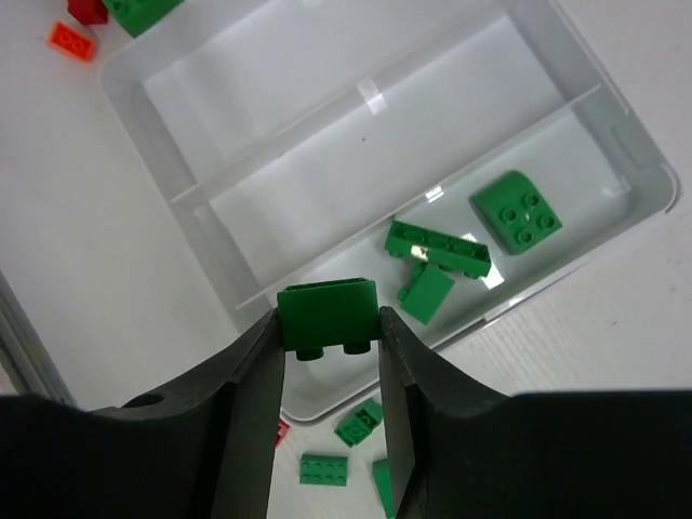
<question>Hey, how wide's the green lego seen at [510, 205]?</question>
<answer>1.4 in</answer>
<question>Depth of the tiny orange brick seen at [66, 40] from the viewer?</question>
<answer>11.8 in</answer>
<question>how far apart the green lego seen at [510, 205] and the tiny orange brick seen at [66, 40]</question>
<answer>12.9 in</answer>
